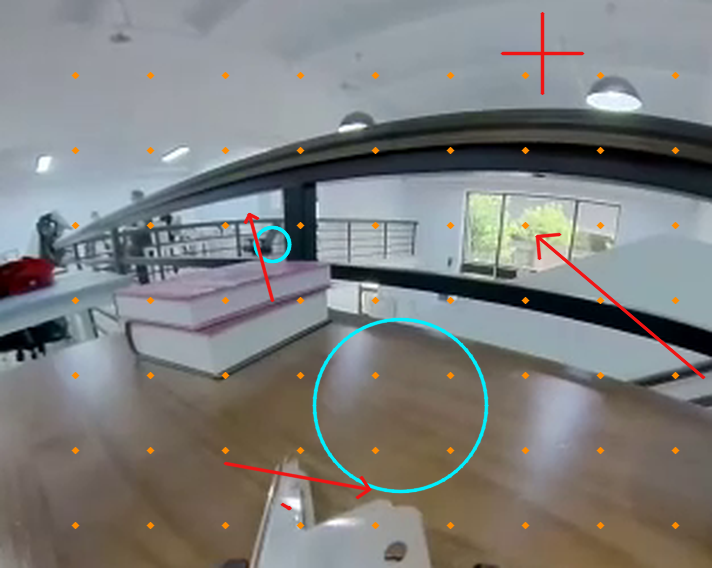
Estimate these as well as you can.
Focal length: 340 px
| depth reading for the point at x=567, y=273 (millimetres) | 1860 |
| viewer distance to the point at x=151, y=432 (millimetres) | 213 |
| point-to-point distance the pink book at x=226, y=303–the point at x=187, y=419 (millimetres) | 134 |
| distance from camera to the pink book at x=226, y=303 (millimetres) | 340 |
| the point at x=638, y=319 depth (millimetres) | 369 |
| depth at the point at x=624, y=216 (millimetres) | 5115 |
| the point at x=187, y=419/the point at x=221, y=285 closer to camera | point at x=187, y=419 |
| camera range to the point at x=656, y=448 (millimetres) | 187 |
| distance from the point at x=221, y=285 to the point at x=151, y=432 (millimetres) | 177 |
